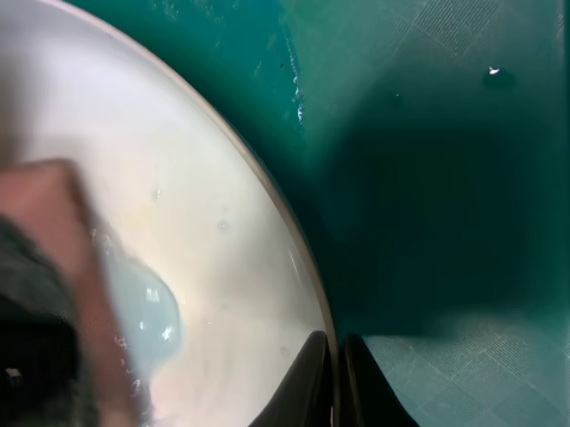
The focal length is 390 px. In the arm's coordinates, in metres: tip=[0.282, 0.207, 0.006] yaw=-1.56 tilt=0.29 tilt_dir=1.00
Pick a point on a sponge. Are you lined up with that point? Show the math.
Sponge: at (29, 273)
Going straight down, the gripper lands at: (344, 326)
Gap right in the image ≈ -0.087 m
Gap up in the image ≈ 0.013 m
Image right, in the arm's axes = (cos(yaw), sin(yaw)) = (cos(-1.56), sin(-1.56)) = (0.011, -1.000)
Image up, in the arm's axes = (-sin(yaw), cos(yaw)) = (1.000, 0.011)
Move = gap right × image right + gap up × image up = -0.087 × (0.011, -1.000) + 0.013 × (1.000, 0.011) = (0.012, 0.087) m
New position = tip + move = (0.282, 0.207) + (0.012, 0.087) = (0.294, 0.294) m
Distance to move = √(0.012² + 0.087²) = 0.088 m
Lined up (within 0.02 m)? 0.088 ≥ 0.02, so no
